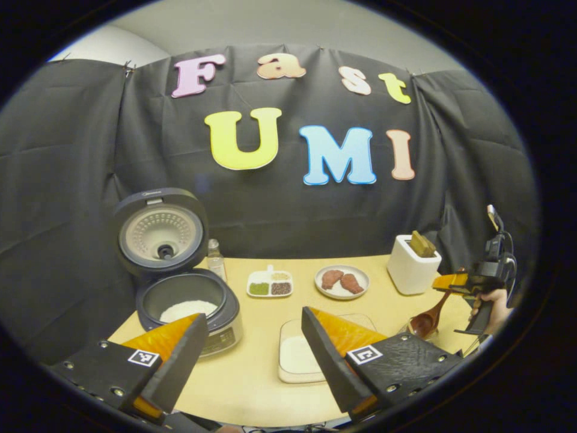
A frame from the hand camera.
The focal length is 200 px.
Query: Checking: how far is the surface at x=380, y=293 from the surface at x=305, y=278 in m?
Result: 0.318
Query: Tell me the distance from the viewpoint to the surface at x=285, y=85. I need it in m.
Result: 0.753
Query: What's the 3D distance the surface at x=216, y=136 to the surface at x=273, y=95 in m?
Result: 0.370
